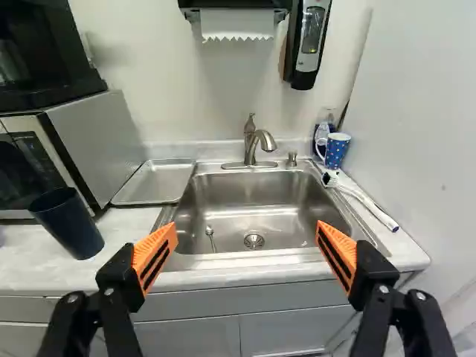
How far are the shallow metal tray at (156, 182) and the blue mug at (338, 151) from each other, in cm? Roughly 75.9 centimeters.
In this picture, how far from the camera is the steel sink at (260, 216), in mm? Roughly 843 millimeters.
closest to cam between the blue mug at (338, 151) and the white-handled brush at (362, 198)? The white-handled brush.
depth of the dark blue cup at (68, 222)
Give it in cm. Roughly 37.9 centimeters.
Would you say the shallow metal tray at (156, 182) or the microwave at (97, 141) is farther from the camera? The shallow metal tray.
